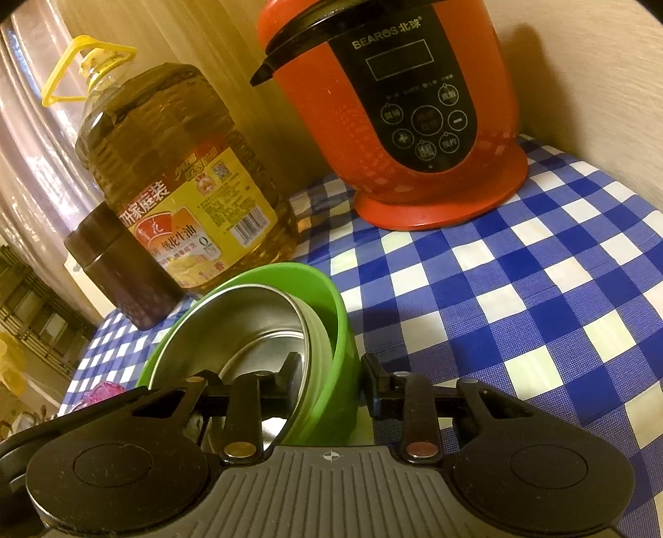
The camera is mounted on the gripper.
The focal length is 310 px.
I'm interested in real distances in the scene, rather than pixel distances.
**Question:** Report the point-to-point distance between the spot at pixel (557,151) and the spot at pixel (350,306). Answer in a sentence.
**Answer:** The real-world distance between the spot at pixel (557,151) and the spot at pixel (350,306) is approximately 28.9 centimetres.

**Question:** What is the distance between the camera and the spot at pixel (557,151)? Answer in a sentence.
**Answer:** The camera is separated from the spot at pixel (557,151) by 25.2 centimetres.

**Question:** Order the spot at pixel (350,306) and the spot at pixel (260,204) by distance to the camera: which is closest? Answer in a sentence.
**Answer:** When the spot at pixel (350,306) and the spot at pixel (260,204) are compared by distance to the camera, the closer is the spot at pixel (350,306).

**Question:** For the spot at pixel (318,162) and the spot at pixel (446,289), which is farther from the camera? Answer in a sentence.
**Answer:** As for the spot at pixel (318,162) and the spot at pixel (446,289), the farther away is the spot at pixel (318,162).

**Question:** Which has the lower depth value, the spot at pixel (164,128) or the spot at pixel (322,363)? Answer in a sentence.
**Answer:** In the comparison between the spot at pixel (164,128) and the spot at pixel (322,363), the closer to the camera is the spot at pixel (322,363).

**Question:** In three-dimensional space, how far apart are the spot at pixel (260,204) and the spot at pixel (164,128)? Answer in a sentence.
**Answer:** A string stretched from the spot at pixel (260,204) to the spot at pixel (164,128) would measure 12.6 centimetres.

